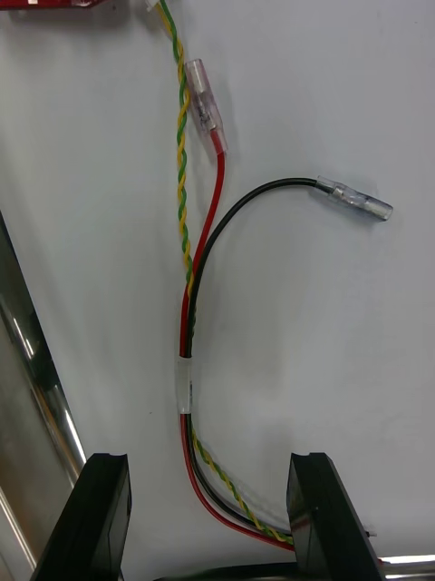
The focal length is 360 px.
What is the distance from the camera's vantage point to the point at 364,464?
0.430 feet

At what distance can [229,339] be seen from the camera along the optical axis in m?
0.119

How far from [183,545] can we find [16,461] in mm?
80

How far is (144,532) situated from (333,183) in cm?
15.3

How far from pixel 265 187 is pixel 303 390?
69 millimetres

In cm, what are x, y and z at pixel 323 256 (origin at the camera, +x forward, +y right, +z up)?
(10.9, 3.5, 1.0)

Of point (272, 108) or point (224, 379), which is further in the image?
point (224, 379)

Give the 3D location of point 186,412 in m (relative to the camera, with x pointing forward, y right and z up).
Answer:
(0.128, -0.008, -0.044)

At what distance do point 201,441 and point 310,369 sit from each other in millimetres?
49

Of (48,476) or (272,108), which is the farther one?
(48,476)

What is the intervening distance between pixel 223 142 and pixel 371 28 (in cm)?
4.6

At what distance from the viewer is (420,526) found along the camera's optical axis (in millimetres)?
138

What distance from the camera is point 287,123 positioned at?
0.321 ft

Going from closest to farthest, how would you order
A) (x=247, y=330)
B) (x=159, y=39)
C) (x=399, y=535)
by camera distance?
(x=159, y=39), (x=247, y=330), (x=399, y=535)

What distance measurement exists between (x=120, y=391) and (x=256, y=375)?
4.9 cm

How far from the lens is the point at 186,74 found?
0.096m

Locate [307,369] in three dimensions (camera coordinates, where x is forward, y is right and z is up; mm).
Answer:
(121, 33, -27)

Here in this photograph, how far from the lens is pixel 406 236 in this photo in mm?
105

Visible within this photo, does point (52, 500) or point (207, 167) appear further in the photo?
point (52, 500)

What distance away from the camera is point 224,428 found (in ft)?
0.427

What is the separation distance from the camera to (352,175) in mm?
101

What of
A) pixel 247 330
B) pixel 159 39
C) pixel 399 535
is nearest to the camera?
pixel 159 39

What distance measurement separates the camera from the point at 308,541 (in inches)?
3.25
